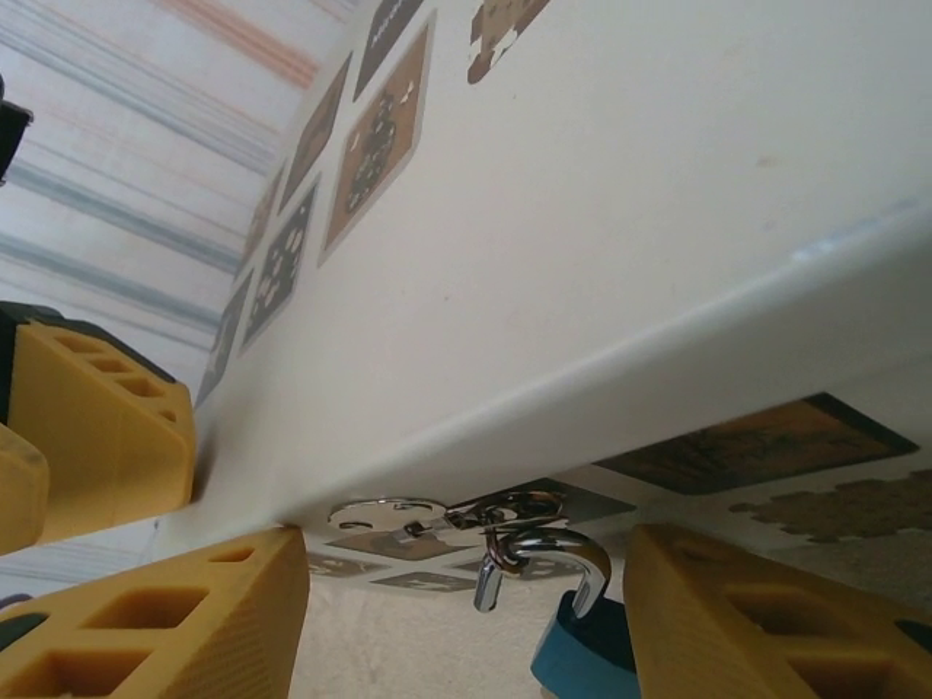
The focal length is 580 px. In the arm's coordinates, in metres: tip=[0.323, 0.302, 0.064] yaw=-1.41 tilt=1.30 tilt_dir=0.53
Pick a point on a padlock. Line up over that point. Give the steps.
Padlock: at (581, 658)
Spot straight below the gripper: (466, 552)
Error right in the picture ≈ -0.003 m
Error up in the picture ≈ -0.012 m
Picture right, in the arm's axes = (cos(yaw), sin(yaw)) = (cos(-1.41), sin(-1.41)) = (0.160, -0.987)
Picture up, in the arm's axes = (-sin(yaw), cos(yaw)) = (0.987, 0.160)
Move = error right × picture right + error up × picture up = -0.003 × (0.160, -0.987) + (-0.012) × (0.987, 0.160) = (-0.012, 0.001) m
Target = tip + move = (0.323, 0.302) + (-0.012, 0.001) = (0.311, 0.303) m
Distance to move = √((-0.012)² + 0.001²) = 0.012 m
Already lined up (within 0.02 m)? 0.012 < 0.02, so yes
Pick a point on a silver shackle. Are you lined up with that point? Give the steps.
Silver shackle: at (559, 549)
Spot straight below the gripper: (466, 552)
Error right in the picture ≈ 0.009 m
Error up in the picture ≈ 0.002 m
Picture right, in the arm's axes = (cos(yaw), sin(yaw)) = (cos(-1.41), sin(-1.41)) = (0.160, -0.987)
Picture up, in the arm's axes = (-sin(yaw), cos(yaw)) = (0.987, 0.160)
Move = error right × picture right + error up × picture up = 0.009 × (0.160, -0.987) + 0.002 × (0.987, 0.160) = (0.003, -0.009) m
Target = tip + move = (0.323, 0.302) + (0.003, -0.009) = (0.326, 0.293) m
Distance to move = √(0.003² + (-0.009)²) = 0.009 m
Lined up (within 0.02 m)? 0.009 < 0.02, so yes
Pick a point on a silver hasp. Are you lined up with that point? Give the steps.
Silver hasp: at (436, 511)
Spot straight below the gripper: (466, 552)
Error right in the picture ≈ 0.008 m (measured parallel to the ground, though from here the point appears left of the landing spot)
Error up in the picture ≈ 0.002 m
Picture right, in the arm's axes = (cos(yaw), sin(yaw)) = (cos(-1.41), sin(-1.41)) = (0.160, -0.987)
Picture up, in the arm's axes = (-sin(yaw), cos(yaw)) = (0.987, 0.160)
Move = error right × picture right + error up × picture up = 0.008 × (0.160, -0.987) + 0.002 × (0.987, 0.160) = (0.003, -0.008) m
Target = tip + move = (0.323, 0.302) + (0.003, -0.008) = (0.326, 0.294) m
Distance to move = √(0.003² + (-0.008)²) = 0.009 m
Lined up (within 0.02 m)? 0.009 < 0.02, so yes
